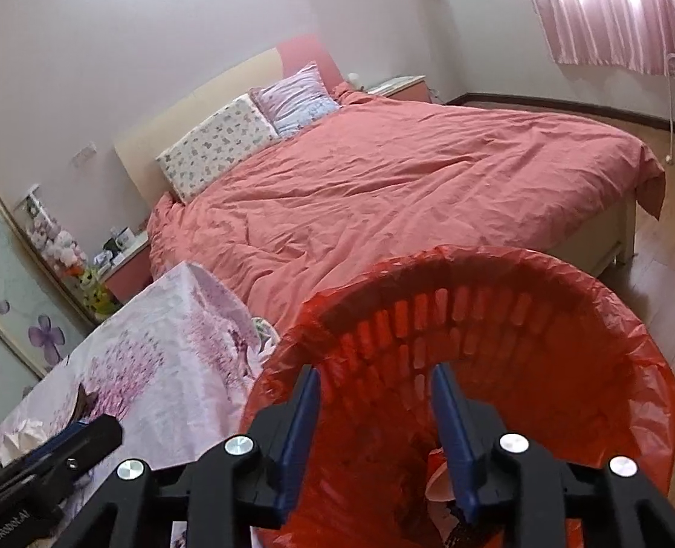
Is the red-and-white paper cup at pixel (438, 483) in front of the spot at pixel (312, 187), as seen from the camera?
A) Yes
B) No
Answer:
A) Yes
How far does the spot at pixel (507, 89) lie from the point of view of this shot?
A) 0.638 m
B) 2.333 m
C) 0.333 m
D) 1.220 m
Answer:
B) 2.333 m
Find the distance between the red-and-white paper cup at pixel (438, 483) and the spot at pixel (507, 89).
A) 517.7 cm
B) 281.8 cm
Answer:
B) 281.8 cm
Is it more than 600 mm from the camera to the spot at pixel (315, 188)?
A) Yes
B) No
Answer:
A) Yes
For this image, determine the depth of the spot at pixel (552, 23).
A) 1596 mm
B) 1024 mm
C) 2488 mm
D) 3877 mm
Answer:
A) 1596 mm
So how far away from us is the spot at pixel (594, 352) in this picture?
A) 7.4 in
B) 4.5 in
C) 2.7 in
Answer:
A) 7.4 in
